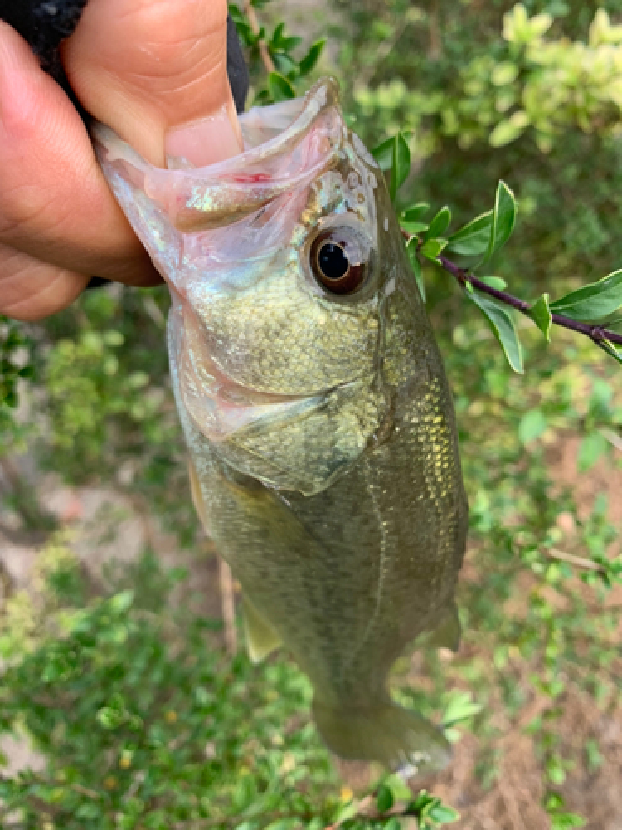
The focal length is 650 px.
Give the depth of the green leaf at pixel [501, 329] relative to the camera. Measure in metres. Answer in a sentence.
It's roughly 0.153 m from the lens.
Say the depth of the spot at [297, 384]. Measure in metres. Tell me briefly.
Around 0.177 m.
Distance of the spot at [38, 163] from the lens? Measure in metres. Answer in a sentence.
Its depth is about 0.146 m.
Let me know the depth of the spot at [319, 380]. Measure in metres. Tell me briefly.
Roughly 0.177 m from the viewpoint.
